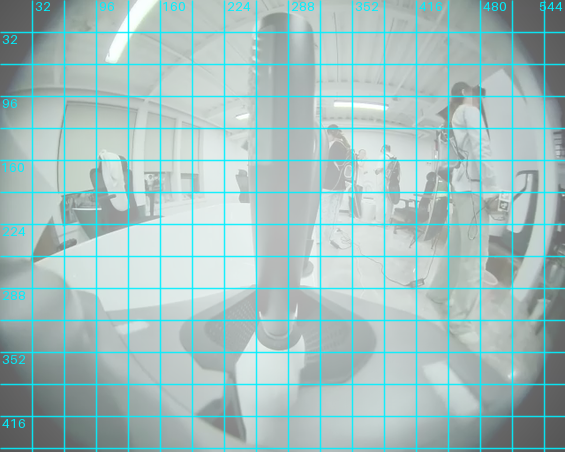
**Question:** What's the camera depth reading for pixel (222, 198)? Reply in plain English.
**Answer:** The depth is 4.16 m.

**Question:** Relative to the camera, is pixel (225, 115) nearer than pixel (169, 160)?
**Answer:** no

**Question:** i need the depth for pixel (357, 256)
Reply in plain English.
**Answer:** I'd estimate 1.33 m.

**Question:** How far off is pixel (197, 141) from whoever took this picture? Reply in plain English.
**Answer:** 3.09 m.

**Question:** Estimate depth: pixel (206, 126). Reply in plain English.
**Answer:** Somewhere near 3.10 m.

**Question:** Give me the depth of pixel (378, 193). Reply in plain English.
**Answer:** Somewhere near 2.39 m.

